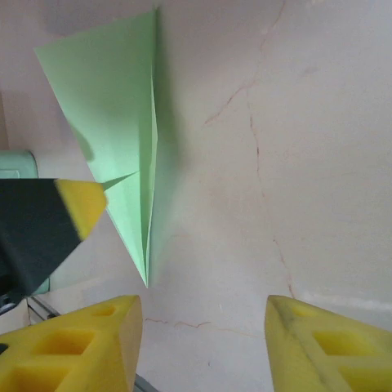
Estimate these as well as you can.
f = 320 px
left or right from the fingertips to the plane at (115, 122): left
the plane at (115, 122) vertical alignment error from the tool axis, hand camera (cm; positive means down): -1.6
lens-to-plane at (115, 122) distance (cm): 22.9
